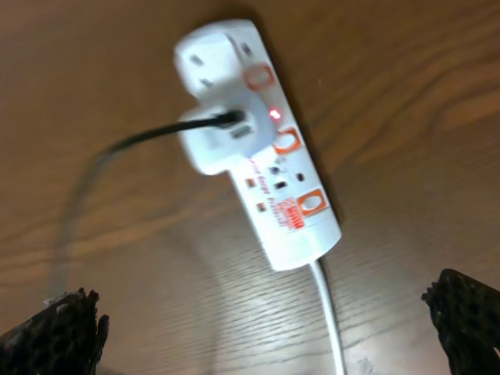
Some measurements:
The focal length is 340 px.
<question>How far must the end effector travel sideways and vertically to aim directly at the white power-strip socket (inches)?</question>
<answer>left 0.9 inches; up 2.1 inches</answer>
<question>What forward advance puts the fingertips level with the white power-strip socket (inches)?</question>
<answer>8.3 inches</answer>
